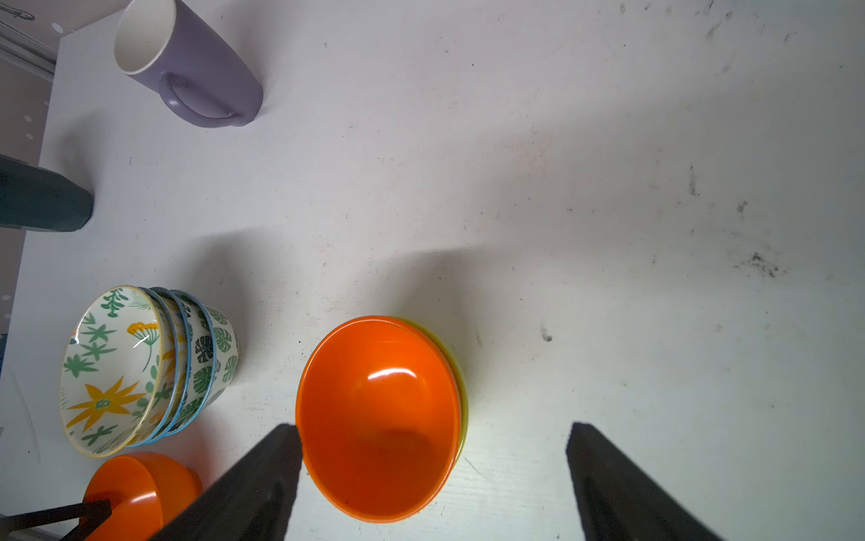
- end effector to the orange bowl at pixel (376, 412) axial: 4 inches
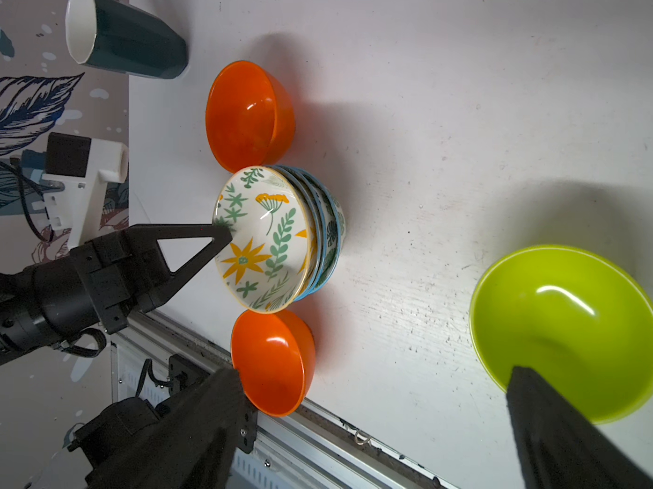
- end effector to the lime green bowl at pixel (565, 316) axial: 5 inches
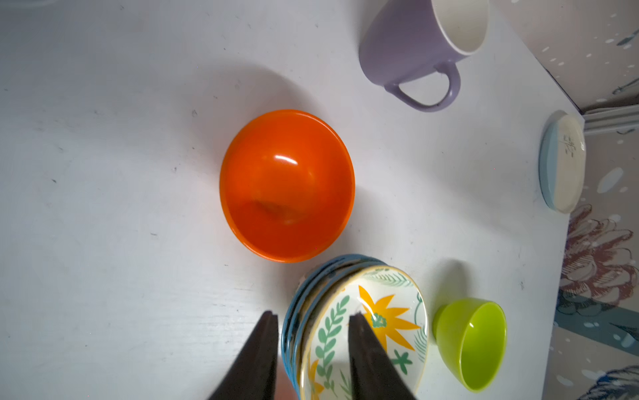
- end effector to the floral yellow-flower bowl at pixel (378, 292) axial: 3 inches
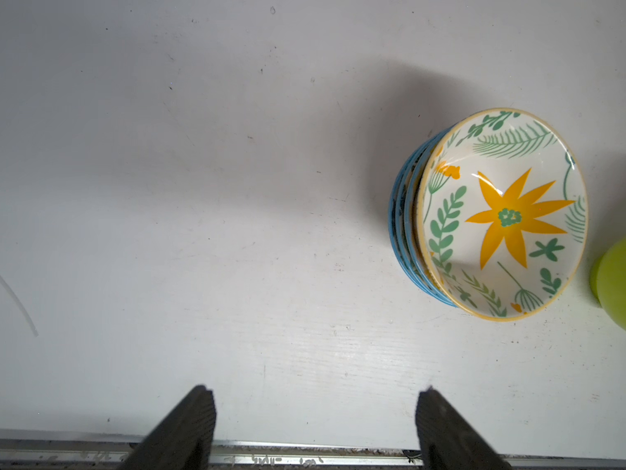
- end effector to the lime green bowl at pixel (618, 269) axial: 6 inches
